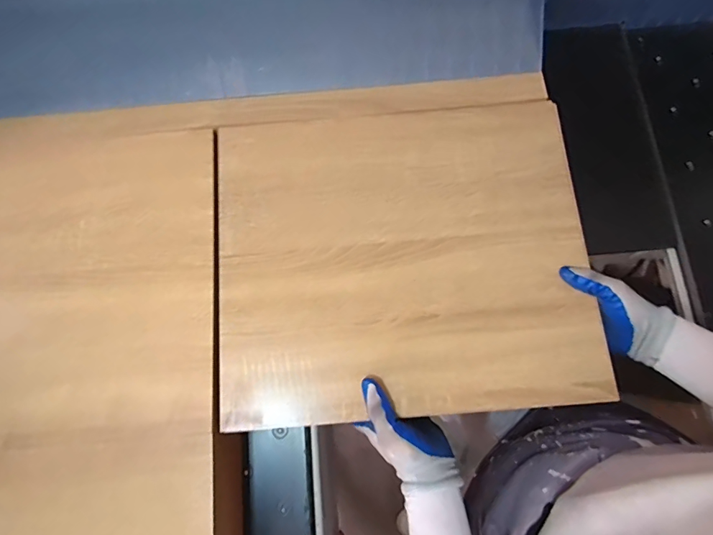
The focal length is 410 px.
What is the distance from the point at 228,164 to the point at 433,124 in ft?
0.89

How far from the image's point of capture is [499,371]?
0.47 m

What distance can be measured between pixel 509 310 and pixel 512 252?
7.2cm

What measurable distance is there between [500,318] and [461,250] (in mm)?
93

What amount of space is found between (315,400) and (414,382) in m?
0.12

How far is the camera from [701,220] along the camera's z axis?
625 mm

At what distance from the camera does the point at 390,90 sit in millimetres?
542

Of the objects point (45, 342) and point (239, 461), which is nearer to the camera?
point (45, 342)

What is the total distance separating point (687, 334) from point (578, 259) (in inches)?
5.31

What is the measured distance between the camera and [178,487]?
1.481ft

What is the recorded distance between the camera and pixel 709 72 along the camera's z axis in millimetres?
680

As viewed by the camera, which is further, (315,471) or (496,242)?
(315,471)

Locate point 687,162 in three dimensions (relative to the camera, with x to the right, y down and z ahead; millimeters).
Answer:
(522, -166, 647)

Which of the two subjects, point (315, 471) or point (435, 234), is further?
point (315, 471)

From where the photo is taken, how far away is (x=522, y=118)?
0.54 meters

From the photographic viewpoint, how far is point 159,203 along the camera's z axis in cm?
52.6

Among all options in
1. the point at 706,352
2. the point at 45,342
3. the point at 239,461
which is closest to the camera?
the point at 706,352

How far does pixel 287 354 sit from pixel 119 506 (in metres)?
0.24

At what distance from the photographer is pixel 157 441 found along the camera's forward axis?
1.530ft

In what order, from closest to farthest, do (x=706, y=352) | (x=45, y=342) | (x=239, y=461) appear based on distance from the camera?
(x=706, y=352) < (x=45, y=342) < (x=239, y=461)

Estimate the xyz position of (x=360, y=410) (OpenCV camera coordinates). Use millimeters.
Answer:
(5, 164, 471)

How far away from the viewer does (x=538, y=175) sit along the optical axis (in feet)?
1.74

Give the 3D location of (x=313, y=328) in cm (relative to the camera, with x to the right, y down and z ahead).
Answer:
(-5.1, 7.2, 48.7)
